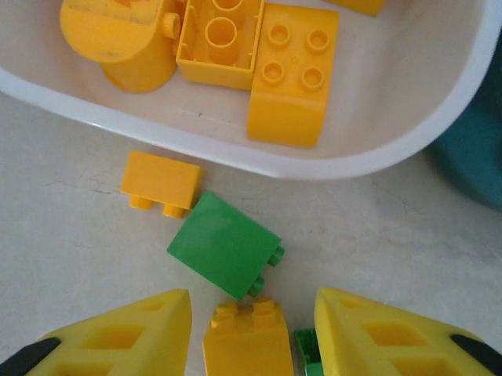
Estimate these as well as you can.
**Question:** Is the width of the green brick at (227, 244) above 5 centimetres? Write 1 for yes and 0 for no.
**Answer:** 0

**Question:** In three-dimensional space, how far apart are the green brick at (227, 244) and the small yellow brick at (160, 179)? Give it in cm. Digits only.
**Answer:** 4.0

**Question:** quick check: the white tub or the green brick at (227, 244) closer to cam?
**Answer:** white tub

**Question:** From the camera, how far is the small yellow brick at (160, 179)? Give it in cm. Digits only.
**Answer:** 13.1

